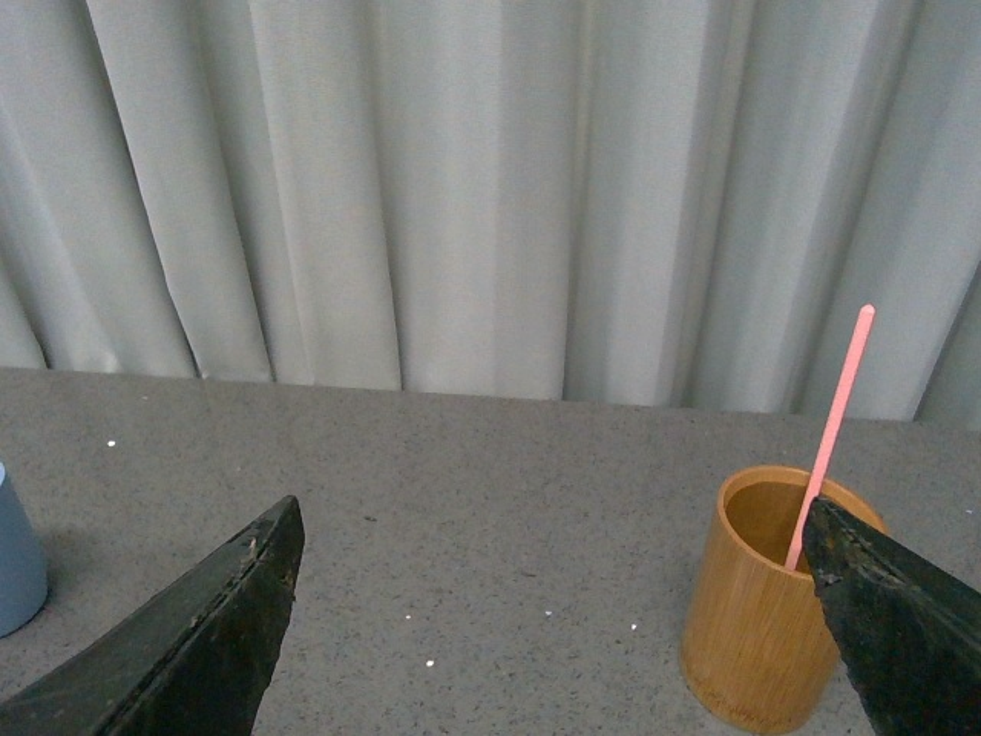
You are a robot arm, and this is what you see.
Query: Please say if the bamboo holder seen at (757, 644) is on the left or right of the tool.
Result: right
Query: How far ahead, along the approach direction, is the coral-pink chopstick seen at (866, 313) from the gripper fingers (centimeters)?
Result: roughly 21.8 centimeters
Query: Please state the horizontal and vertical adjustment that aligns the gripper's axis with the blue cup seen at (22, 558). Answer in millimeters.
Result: 314 millimeters left, then 231 millimeters down
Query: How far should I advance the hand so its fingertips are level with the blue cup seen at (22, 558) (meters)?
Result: roughly 0.204 meters
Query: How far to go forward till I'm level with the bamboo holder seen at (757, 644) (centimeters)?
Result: roughly 12.1 centimeters
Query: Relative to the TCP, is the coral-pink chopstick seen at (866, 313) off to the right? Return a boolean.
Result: true
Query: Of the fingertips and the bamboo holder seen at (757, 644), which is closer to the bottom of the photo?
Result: the bamboo holder seen at (757, 644)
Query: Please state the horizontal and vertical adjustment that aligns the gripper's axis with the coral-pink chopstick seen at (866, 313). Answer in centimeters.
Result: 19.0 centimeters right, then 6.2 centimeters down
